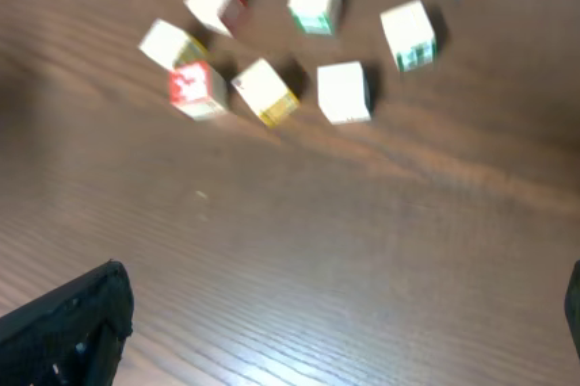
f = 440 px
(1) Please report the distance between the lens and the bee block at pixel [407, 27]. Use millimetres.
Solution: 297 mm.
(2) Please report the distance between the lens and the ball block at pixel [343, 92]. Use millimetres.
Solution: 293 mm.
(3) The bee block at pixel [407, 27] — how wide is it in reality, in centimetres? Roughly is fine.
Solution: 3 cm.
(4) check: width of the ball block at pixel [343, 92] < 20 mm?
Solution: No.
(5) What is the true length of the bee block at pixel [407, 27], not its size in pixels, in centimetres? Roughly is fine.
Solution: 4 cm.
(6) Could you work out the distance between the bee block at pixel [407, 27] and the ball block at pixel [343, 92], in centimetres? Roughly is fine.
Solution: 6 cm.
